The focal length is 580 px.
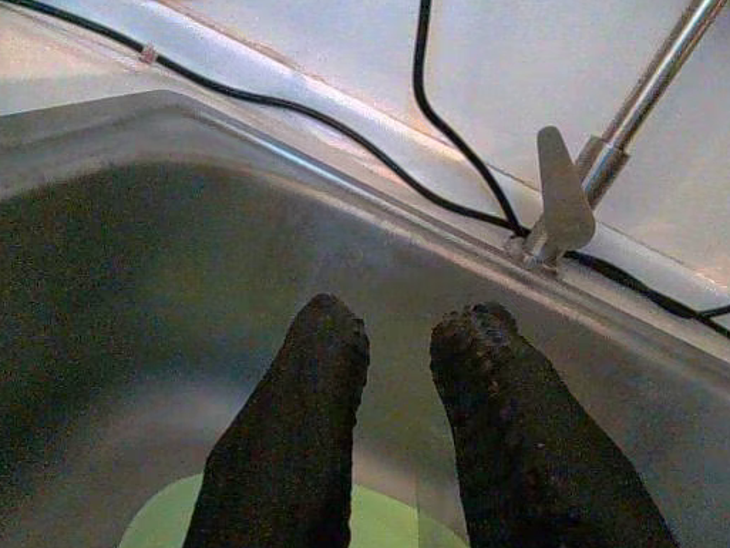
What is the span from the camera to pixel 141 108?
296 millimetres

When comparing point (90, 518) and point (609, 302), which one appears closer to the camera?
point (90, 518)

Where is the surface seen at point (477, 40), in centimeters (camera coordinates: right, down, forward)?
(7.5, -15.6, 38.2)

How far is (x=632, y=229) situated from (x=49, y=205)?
38.5cm

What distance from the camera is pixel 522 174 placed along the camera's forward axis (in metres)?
0.414

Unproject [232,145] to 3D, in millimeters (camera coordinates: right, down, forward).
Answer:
(-73, -70, 312)

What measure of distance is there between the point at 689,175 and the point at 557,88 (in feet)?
0.380

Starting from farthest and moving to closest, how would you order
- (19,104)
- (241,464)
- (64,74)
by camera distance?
(64,74) > (19,104) > (241,464)

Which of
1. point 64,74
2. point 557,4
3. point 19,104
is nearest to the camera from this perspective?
point 19,104

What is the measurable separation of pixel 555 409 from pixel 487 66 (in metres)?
0.359

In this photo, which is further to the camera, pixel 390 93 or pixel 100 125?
pixel 390 93

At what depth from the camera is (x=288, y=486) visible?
60 millimetres

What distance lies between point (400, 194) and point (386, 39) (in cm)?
10.8

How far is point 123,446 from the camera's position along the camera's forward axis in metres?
0.299

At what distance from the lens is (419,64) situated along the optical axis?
0.315 metres

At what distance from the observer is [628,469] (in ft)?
0.215

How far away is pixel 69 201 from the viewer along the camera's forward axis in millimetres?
214

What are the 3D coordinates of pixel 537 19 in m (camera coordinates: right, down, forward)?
(0.112, -0.167, 0.372)

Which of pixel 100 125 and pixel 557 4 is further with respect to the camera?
pixel 557 4

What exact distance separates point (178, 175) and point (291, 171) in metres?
0.065

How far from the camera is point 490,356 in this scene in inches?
3.19

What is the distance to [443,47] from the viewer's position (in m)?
0.386

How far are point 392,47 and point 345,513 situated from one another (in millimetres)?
373
